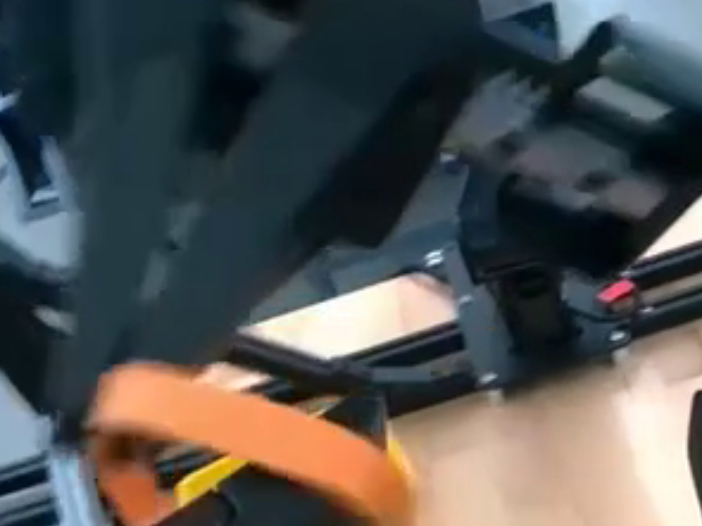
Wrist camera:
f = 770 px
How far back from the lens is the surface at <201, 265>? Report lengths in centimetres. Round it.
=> It's roughly 10 cm from the lens.
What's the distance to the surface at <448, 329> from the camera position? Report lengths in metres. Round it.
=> 0.67 m.
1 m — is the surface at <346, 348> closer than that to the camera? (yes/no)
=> yes
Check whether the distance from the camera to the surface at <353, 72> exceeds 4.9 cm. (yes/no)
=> yes
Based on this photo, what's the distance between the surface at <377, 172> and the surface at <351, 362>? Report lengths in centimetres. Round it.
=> ~50 cm
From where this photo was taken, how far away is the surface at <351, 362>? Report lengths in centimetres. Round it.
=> Close to 62 cm.
